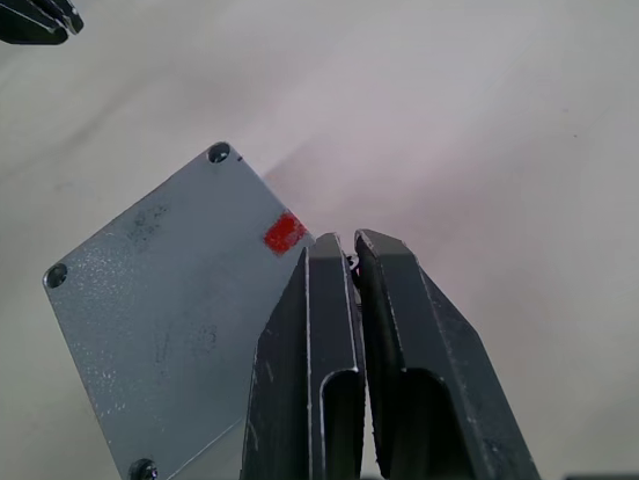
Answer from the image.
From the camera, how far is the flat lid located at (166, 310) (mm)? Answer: 123 mm
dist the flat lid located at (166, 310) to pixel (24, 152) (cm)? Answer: 18.9 cm
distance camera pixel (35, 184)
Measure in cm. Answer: 23.6 cm
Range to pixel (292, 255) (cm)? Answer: 12.1 cm
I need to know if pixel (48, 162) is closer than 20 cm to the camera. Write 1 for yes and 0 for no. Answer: 0
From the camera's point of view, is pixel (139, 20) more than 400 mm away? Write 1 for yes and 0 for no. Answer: 0
